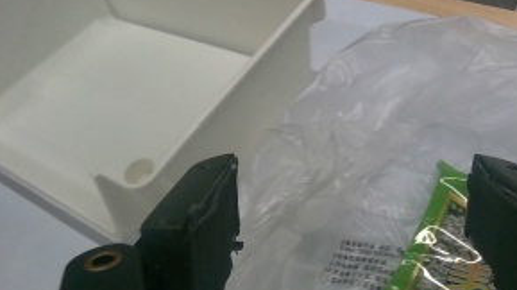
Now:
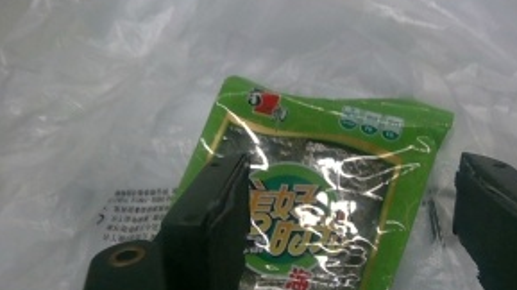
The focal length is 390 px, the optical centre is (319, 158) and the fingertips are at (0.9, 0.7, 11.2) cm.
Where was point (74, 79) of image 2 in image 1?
[327, 139]
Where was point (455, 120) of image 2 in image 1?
out of view
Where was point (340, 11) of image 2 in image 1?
out of view
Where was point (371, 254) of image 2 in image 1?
out of view
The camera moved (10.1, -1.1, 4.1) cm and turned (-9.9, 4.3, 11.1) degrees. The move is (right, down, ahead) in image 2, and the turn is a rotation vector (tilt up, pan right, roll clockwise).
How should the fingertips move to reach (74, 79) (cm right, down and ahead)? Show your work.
Match in image 1: (327, 139)
Lens distortion: small
Corrected for the turn = (327, 139) rotated by (9.9, -4.3, -11.1) degrees = (287, 72)
Shift in x = 287 - 74 = 213 px
Pixels from centre = 287 - 319 = -32 px
Depth = (focal length · move right - pixels from centre · move ahead) / shift = (390 · 10.1 - (-32) · 4.1) / 213 = (3939 - (-131.2)) / 213 = 4070.2 / 213 = 19.1 cm
Right of the camera = (x - centre x) · depth / focal length = (74 - 319) · 19.1 / 390 = -12.0 cm
Down from the camera = (y - centre y) · depth / focal length = (79 - 158) · 19.1 / 390 = -3.9 cm
From the fingertips = (right, down, depth) - fingertips = (-12.0, -3.9, 19.1) - (0.9, 0.7, 11.2) = (-12.9, -4.6, 7.9) cm
Is that point where the fingertips would close? no
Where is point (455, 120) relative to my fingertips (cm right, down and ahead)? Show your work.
Match in image 1: out of view, so can't triangulate
Depth ≈ 18.5 cm
Right of the camera = (x - centre x) · depth / focal length = (455 - 319) · 18.5 / 390 = 6.5 cm
Down from the camera = (y - centre y) · depth / focal length = (120 - 158) · 18.5 / 390 = -1.8 cm
From the fingertips = (right, down, depth) - fingertips = (6.5, -1.8, 18.5) - (0.9, 0.7, 11.2) = (5.6, -2.5, 7.3) cm
Is that point where the fingertips would close? no
